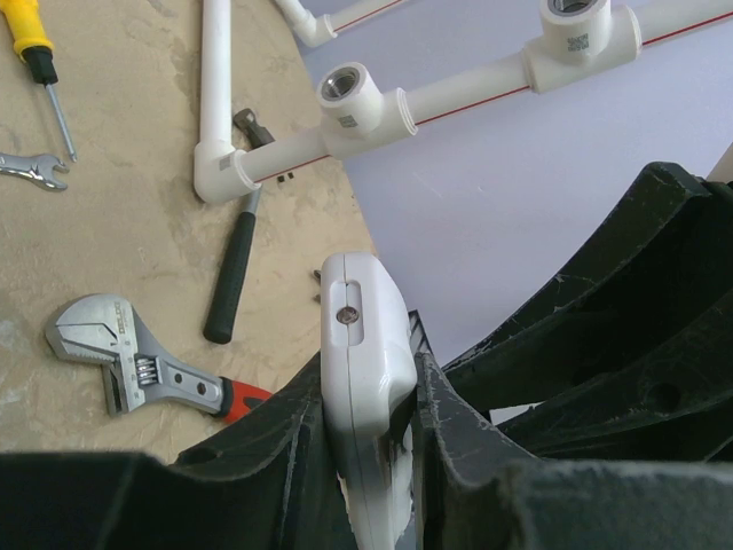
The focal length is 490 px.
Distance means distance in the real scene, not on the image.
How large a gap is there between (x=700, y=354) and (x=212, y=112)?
0.405 metres

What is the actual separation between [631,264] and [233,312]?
0.303 m

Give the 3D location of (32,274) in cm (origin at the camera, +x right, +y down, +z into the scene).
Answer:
(-17.4, 0.0, 27.0)

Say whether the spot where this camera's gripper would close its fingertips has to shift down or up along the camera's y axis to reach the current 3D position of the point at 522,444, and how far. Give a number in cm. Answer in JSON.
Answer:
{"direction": "down", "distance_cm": 2.5}

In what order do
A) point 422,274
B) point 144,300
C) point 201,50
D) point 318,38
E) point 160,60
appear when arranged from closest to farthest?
1. point 144,300
2. point 160,60
3. point 201,50
4. point 318,38
5. point 422,274

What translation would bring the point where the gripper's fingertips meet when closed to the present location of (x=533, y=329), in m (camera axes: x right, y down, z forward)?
(0.052, -0.007, 0.012)

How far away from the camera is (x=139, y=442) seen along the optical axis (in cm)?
29.7

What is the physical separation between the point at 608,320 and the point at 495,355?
4.1cm

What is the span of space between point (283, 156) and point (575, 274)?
265 millimetres

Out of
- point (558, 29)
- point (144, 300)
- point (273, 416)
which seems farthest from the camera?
point (144, 300)

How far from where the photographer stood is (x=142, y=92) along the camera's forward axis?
38.5 cm

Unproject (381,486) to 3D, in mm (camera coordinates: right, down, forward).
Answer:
(4, 49, 114)

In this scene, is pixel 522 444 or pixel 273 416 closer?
pixel 273 416

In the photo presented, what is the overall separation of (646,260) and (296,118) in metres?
0.542

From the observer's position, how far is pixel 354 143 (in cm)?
34.5

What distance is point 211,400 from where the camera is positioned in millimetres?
343

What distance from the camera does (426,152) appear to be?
0.737 metres

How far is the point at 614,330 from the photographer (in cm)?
16.6

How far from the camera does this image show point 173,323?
13.67 inches

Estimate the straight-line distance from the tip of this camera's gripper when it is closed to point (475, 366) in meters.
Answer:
0.038

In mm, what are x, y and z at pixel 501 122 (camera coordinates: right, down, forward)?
(193, -218, 690)

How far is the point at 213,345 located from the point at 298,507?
307 millimetres

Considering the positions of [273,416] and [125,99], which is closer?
[273,416]

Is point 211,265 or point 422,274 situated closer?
point 211,265

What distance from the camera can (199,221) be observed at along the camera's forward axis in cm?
40.3

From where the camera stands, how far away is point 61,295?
28.1cm

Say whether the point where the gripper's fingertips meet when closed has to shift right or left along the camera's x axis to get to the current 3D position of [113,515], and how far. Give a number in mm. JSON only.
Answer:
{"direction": "left", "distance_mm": 21}
